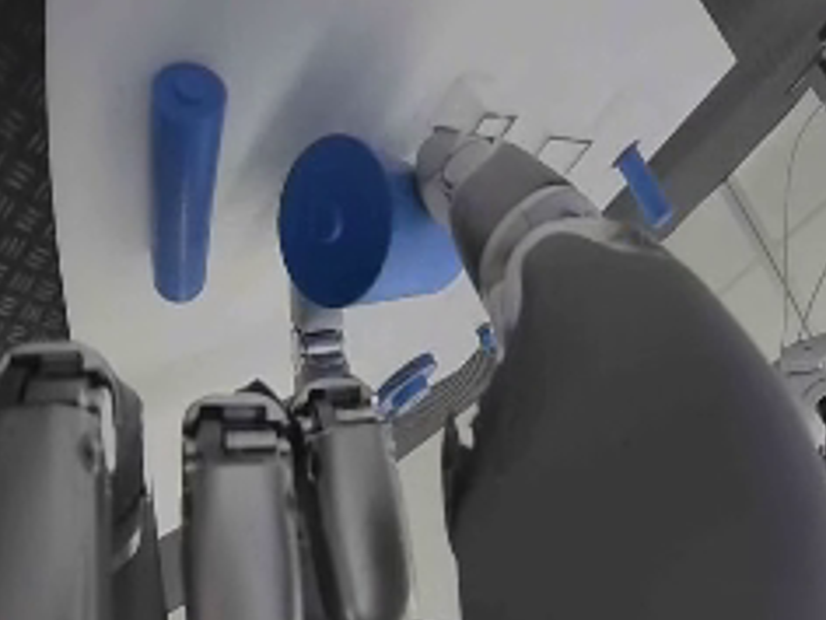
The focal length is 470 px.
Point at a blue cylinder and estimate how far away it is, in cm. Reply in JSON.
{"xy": [187, 103], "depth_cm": 7.3}
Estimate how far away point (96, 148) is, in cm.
7.7
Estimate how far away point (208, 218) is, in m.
0.095
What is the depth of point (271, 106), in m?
0.101
